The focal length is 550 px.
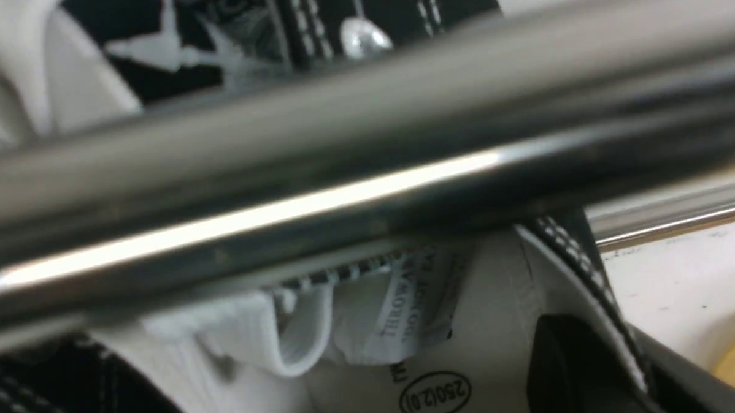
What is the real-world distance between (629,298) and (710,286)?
3.3 centimetres

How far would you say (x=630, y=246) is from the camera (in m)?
0.23

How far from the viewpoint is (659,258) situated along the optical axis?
0.23 meters

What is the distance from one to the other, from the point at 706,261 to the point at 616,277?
1.45 inches

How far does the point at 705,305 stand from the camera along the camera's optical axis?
228mm

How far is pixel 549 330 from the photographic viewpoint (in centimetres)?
9.7

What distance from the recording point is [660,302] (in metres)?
0.23

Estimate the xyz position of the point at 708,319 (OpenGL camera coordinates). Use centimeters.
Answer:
(13.9, -4.6, -22.7)

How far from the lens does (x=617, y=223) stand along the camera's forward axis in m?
0.24

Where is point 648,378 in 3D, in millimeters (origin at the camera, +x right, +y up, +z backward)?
(40, -25, -80)

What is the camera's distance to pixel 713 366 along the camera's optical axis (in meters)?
0.22

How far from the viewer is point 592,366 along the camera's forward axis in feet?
0.28

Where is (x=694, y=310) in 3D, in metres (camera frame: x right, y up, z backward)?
(0.134, -0.043, -0.228)

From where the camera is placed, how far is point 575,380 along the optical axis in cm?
8.4
